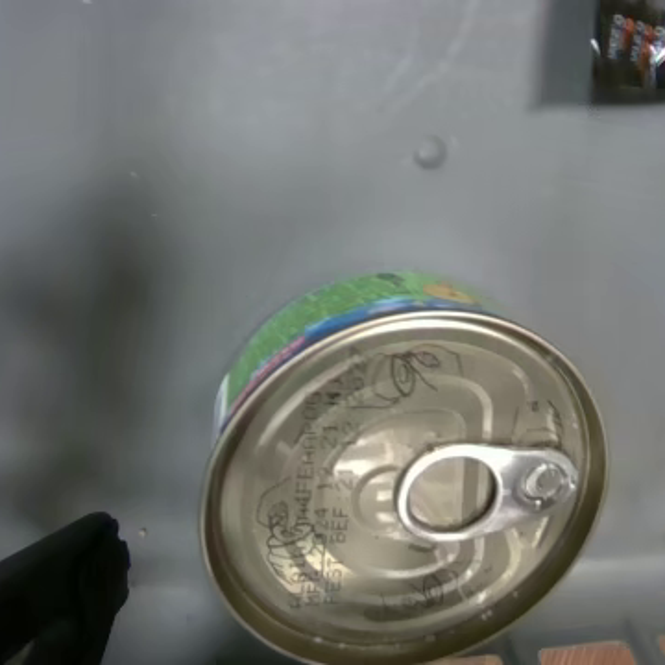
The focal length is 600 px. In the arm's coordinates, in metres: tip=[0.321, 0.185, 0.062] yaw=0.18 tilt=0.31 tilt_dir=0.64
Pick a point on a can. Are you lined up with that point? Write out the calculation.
Can: at (409, 471)
Going straight down, the gripper lands at: (398, 499)
Error right in the image ≈ 0.002 m
Error up in the image ≈ 0.005 m
Image right, in the arm's axes = (cos(yaw), sin(yaw)) = (cos(0.18), sin(0.18)) = (0.984, 0.179)
Image up, in the arm's axes = (-sin(yaw), cos(yaw)) = (-0.179, 0.984)
Move = error right × image right + error up × image up = 0.002 × (0.984, 0.179) + 0.005 × (-0.179, 0.984) = (0.001, 0.005) m
New position = tip + move = (0.321, 0.185) + (0.001, 0.005) = (0.322, 0.190) m
Length of the move = √(0.001² + 0.005²) = 0.005 m
Lined up (within 0.02 m)? 0.005 < 0.02, so yes
